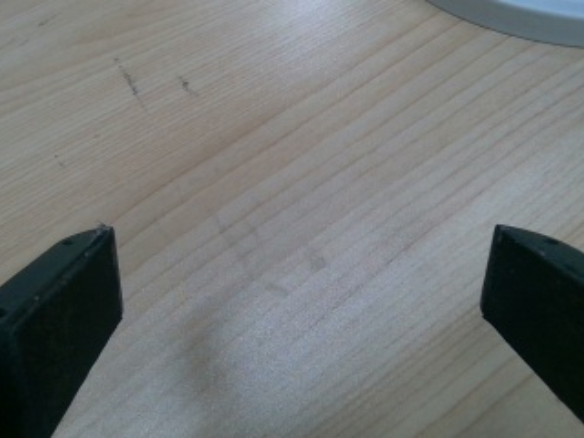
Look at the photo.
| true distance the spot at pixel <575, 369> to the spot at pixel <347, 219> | 3 inches. |
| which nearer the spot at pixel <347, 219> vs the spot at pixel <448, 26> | The spot at pixel <347, 219>. |
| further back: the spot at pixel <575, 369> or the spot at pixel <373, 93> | The spot at pixel <373, 93>. |
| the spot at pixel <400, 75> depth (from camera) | 7 inches. |
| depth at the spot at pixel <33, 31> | 8 inches. |
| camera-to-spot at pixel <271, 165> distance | 6 inches. |
